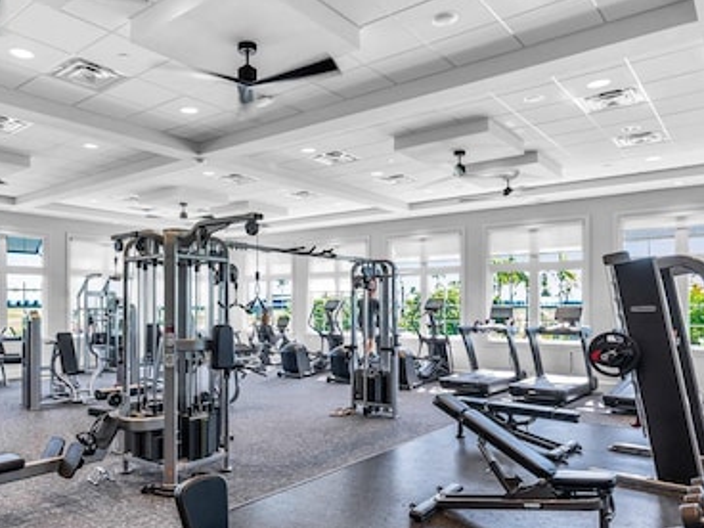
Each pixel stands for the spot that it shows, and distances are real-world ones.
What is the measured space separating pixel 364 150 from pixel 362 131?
2.82 ft

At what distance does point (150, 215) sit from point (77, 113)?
6.24m

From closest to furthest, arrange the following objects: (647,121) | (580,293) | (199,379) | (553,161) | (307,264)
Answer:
(199,379)
(647,121)
(553,161)
(580,293)
(307,264)

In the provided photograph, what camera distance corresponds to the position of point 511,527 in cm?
349

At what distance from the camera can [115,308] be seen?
8.71 metres

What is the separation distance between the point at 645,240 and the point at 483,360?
3.25 m

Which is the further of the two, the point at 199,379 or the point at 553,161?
the point at 553,161

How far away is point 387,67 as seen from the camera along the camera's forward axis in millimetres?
4934

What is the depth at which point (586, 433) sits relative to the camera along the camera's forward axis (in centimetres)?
619

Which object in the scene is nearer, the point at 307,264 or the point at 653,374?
the point at 653,374

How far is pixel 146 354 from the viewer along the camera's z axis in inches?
196

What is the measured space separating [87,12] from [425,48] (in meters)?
2.43

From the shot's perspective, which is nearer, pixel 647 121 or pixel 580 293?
pixel 647 121

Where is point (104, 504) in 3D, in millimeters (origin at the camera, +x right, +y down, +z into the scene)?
(-1662, 1609, 3637)

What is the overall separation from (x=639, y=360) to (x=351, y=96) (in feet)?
10.7

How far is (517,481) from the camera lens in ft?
11.8

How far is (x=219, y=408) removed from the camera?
4.47 meters

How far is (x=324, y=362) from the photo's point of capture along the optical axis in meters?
10.9

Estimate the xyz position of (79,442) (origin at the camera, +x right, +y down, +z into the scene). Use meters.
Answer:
(-1.95, 1.28, 3.89)

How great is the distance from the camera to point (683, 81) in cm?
536

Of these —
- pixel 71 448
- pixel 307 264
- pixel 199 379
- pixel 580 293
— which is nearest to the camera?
pixel 71 448

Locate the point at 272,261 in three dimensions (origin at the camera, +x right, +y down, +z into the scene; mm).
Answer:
(-1983, -45, 14109)

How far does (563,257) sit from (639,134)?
3523 millimetres
